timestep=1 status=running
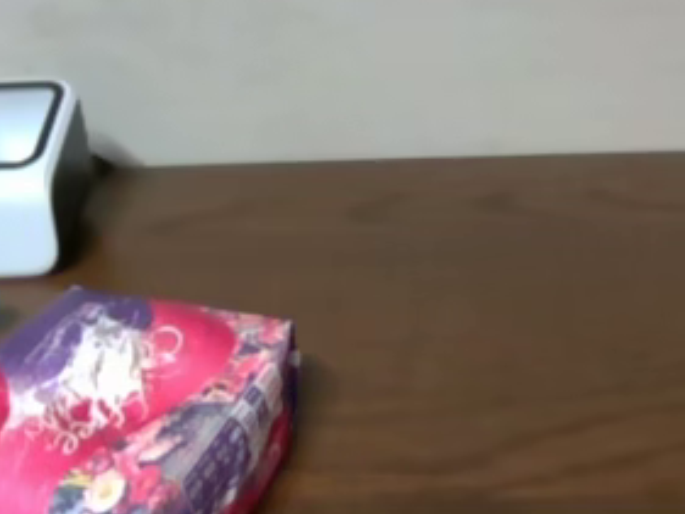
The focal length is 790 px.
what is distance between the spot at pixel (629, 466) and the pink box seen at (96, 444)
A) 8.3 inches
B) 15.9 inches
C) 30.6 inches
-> A
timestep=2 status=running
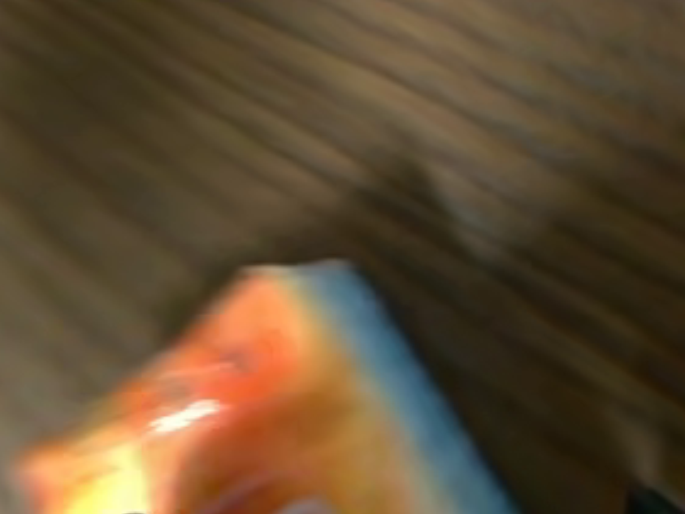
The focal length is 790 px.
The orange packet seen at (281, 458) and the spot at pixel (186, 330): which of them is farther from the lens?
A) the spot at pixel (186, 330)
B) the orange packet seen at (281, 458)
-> A
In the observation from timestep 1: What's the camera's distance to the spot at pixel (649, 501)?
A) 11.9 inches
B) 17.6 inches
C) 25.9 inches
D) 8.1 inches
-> A
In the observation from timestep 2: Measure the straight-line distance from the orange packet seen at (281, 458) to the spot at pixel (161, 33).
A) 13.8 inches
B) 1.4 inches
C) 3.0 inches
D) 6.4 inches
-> C
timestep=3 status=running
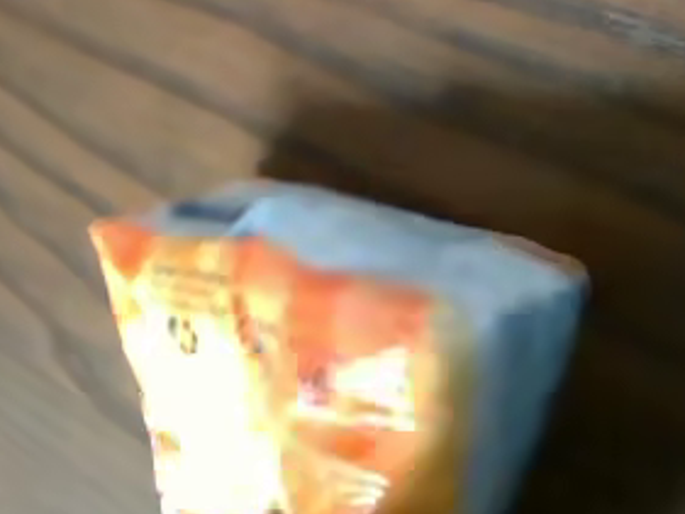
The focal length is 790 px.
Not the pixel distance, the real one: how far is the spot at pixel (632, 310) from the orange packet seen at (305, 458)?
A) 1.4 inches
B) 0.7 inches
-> A
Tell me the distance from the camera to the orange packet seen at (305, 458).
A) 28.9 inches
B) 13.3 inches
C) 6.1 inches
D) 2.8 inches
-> D
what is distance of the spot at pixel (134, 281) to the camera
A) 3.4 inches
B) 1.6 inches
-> A
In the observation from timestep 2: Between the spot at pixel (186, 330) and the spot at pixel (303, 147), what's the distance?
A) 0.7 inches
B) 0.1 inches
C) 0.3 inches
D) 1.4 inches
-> D
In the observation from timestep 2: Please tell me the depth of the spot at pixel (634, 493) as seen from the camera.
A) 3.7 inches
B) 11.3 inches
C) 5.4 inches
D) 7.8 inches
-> A
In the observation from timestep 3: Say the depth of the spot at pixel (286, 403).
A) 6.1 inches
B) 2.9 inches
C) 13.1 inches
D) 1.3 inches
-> B
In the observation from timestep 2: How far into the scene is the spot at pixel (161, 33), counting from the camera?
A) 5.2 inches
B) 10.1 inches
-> A
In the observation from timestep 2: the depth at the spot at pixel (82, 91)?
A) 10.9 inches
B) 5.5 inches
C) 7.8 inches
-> B
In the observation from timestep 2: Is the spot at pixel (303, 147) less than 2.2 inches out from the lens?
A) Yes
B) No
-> B
